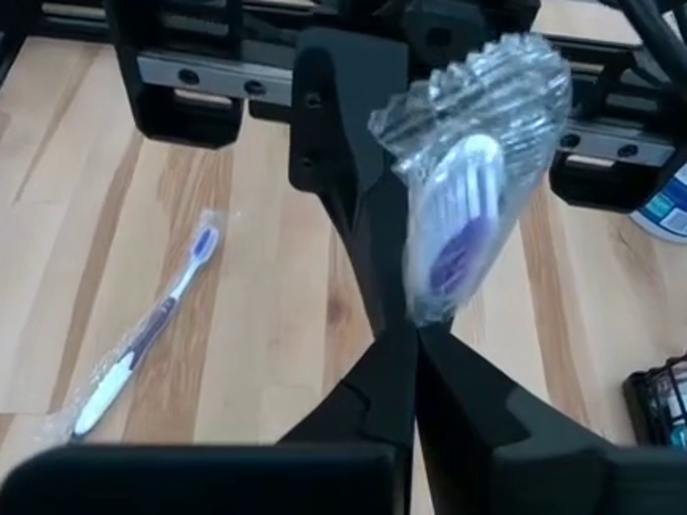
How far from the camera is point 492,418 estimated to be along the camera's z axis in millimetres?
64

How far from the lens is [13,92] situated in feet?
1.62

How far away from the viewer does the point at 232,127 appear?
0.18 metres

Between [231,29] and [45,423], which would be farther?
[45,423]

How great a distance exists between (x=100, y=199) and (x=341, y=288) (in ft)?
0.72

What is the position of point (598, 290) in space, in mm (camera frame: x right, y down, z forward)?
(227, 29, 448)

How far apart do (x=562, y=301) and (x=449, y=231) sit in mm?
380

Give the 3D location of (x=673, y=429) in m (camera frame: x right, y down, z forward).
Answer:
(0.238, 0.124, 0.361)

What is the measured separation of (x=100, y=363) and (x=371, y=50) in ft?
1.08

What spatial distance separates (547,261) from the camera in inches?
18.04

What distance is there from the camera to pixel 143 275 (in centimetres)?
41.4

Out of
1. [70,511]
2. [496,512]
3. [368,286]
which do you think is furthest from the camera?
[368,286]

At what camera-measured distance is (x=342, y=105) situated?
13.2 cm

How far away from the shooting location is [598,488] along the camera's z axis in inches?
1.48

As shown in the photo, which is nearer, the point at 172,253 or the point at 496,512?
the point at 496,512

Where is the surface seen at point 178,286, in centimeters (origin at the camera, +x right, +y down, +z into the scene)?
(-12.8, 2.3, 40.8)

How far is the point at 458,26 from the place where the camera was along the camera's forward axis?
0.15 m

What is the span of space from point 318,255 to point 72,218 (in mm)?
206

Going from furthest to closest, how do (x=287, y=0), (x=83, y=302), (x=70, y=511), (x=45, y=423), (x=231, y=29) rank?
1. (x=287, y=0)
2. (x=83, y=302)
3. (x=45, y=423)
4. (x=231, y=29)
5. (x=70, y=511)

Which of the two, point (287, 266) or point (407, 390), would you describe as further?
point (287, 266)

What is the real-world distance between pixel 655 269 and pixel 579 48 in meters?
0.29

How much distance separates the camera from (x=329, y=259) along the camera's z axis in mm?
438

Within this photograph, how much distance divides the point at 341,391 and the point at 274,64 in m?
0.12
